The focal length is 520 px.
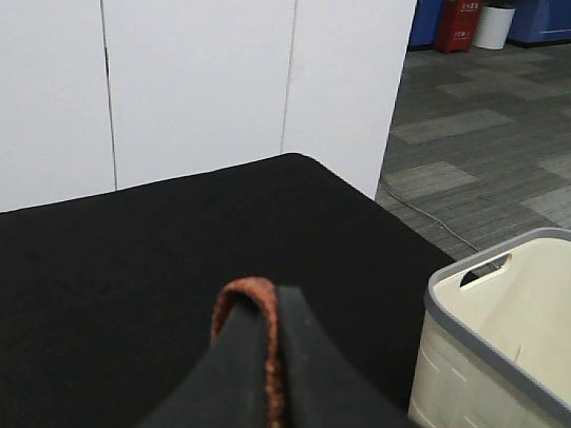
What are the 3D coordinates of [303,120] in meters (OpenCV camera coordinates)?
(0.043, -0.224, 1.241)

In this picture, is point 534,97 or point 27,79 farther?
point 534,97

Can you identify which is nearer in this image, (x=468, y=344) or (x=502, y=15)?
(x=468, y=344)

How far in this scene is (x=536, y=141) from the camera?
3221mm

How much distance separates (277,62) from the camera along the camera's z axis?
1113mm

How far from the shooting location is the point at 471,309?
0.586 metres

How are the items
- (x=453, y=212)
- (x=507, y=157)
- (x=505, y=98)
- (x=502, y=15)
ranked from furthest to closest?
(x=502, y=15) → (x=505, y=98) → (x=507, y=157) → (x=453, y=212)

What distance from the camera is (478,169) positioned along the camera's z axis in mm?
2857

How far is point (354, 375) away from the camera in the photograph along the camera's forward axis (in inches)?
3.27

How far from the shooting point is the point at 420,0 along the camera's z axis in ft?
15.336

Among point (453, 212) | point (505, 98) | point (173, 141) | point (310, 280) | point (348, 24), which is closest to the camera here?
point (310, 280)

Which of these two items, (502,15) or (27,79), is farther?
(502,15)

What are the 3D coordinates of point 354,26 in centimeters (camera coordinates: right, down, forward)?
(15.9, -43.4, 119.6)

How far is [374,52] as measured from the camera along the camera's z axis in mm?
1273

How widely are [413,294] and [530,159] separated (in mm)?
2507

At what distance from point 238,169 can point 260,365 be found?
3.473 ft

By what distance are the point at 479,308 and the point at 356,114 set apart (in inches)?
32.66

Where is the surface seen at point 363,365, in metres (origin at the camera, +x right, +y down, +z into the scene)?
(0.101, 0.196, 0.693)

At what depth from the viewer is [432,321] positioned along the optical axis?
0.504 metres

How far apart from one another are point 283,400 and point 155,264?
0.762 metres

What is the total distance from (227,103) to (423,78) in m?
3.462

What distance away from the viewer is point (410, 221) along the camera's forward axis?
7.707ft

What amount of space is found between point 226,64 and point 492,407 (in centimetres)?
79.7
